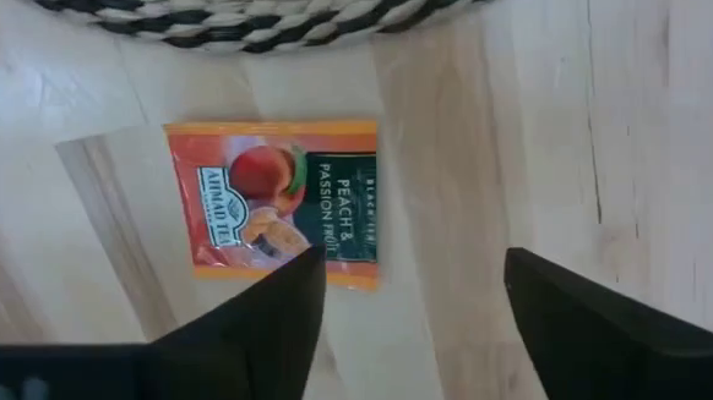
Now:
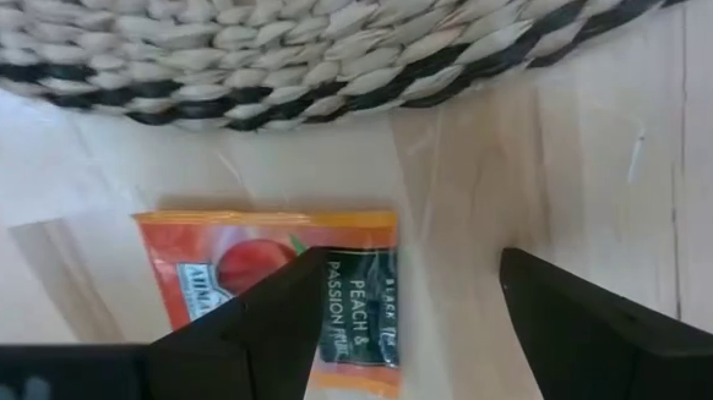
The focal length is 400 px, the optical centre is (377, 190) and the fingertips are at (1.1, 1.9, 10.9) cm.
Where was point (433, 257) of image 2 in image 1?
[406, 161]
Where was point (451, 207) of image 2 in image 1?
[419, 117]
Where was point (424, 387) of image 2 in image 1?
[397, 280]
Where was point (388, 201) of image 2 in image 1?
[370, 111]
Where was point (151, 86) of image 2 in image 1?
[186, 14]
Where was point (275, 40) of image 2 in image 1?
out of view
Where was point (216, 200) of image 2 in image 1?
[231, 113]
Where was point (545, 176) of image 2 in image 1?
[491, 93]
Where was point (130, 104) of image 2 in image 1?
[168, 30]
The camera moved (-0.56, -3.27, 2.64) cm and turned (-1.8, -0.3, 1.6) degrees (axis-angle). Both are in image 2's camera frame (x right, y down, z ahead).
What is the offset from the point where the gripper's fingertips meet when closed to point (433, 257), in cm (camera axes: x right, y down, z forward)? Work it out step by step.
Same point in image 1: (406, 161)
Lens distortion: small
Without the rotation = (406, 161) rotated by (1.8, 0.3, -1.6) degrees = (407, 147)
Parallax in y = 147 - 257 = -110 px
Pixels from centre = 147 - 190 = -43 px
Depth = (focal length * move down - pixels from centre * move ahead) / parallax = (400 * (-3.27) - (-43) * 2.64) / (-110) = (-1308 - (-113.52)) / (-110) = -1194.48 / (-110) = 10.9 cm
Right of the camera = (x - centre x) * depth / focal length = (433 - 377) * 10.9 / 400 = 1.5 cm
Down from the camera = (y - centre y) * depth / focal length = (257 - 190) * 10.9 / 400 = 1.8 cm
Offset = (right, down, depth) - fingertips = (1.5, 1.8, 10.9) - (1.1, 1.9, 10.9) = (0.4, -0.1, 0.0) cm
Between the fingers? yes
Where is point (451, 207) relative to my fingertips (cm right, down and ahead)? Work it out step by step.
Same point in image 1: (419, 117)
Lens distortion: small
Without the rotation = (419, 117) rotated by (1.8, 0.3, -1.6) degrees = (419, 103)
Parallax in y = 103 - 207 = -104 px
Pixels from centre = 103 - 190 = -87 px
Depth = (focal length * move down - pixels from centre * move ahead) / parallax = (400 * (-3.27) - (-87) * 2.64) / (-104) = (-1308 - (-229.68)) / (-104) = -1078.32 / (-104) = 10.4 cm
Right of the camera = (x - centre x) * depth / focal length = (451 - 377) * 10.4 / 400 = 1.9 cm
Down from the camera = (y - centre y) * depth / focal length = (207 - 190) * 10.4 / 400 = 0.4 cm
Offset = (right, down, depth) - fingertips = (1.9, 0.4, 10.4) - (1.1, 1.9, 10.9) = (0.8, -1.5, -0.5) cm
Between the fingers? maybe
